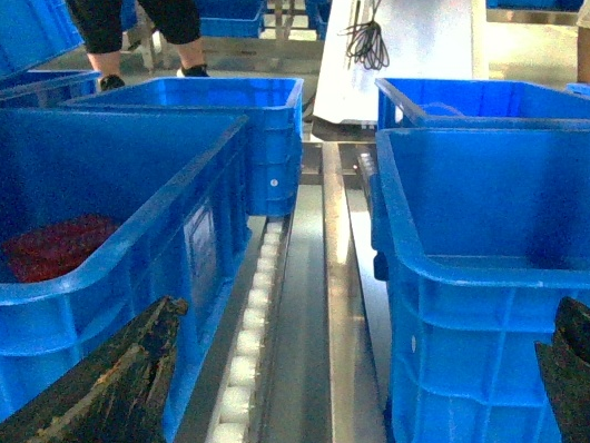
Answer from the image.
Operator: From the fingertips, how far forward (along the gripper axis) is the blue crate at (53,327) (centimeters)? Round it. Digits only.
Robot: 6
Operator: To aim at the blue crate at (53,327), where should the TCP go, across and up or down (centimeters)? Round it. Digits only. Count right and up as positive.
Robot: [-13, -7]
